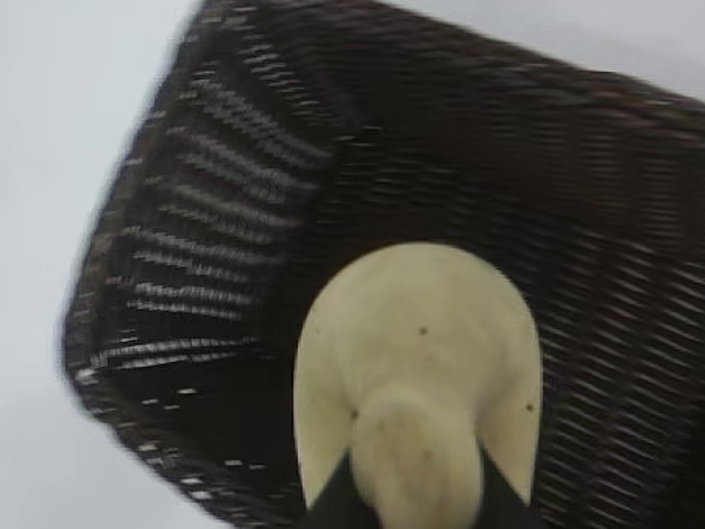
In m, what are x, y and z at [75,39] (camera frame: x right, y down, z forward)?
(-0.175, -0.143, 0.523)

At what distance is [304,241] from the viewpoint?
0.40 m

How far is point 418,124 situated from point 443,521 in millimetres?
287

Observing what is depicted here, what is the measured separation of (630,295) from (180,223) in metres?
0.20

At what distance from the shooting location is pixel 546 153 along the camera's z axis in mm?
311

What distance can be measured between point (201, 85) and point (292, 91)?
1.81 inches

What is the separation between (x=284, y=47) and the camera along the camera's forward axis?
0.35m

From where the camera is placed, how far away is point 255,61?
352 millimetres

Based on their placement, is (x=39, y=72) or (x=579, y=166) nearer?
(x=579, y=166)

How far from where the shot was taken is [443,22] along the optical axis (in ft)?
0.95

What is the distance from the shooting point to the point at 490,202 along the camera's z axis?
37.2 centimetres

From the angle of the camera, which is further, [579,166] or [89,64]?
[89,64]

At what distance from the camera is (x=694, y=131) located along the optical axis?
24.5 cm

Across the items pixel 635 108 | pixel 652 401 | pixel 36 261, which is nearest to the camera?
pixel 635 108

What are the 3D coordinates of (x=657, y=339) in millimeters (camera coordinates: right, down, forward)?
(129, 32, 332)

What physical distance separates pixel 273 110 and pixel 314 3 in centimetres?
6.7

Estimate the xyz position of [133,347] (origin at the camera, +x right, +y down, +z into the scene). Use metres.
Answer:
(-0.093, 0.035, 0.348)

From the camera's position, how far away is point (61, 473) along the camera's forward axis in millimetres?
447

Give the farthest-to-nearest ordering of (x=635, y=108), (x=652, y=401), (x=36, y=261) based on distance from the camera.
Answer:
(x=36, y=261) → (x=652, y=401) → (x=635, y=108)

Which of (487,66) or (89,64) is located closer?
(487,66)

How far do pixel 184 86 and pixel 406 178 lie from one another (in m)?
0.11

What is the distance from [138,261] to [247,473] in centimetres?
10.6

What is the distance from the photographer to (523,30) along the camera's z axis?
400 mm
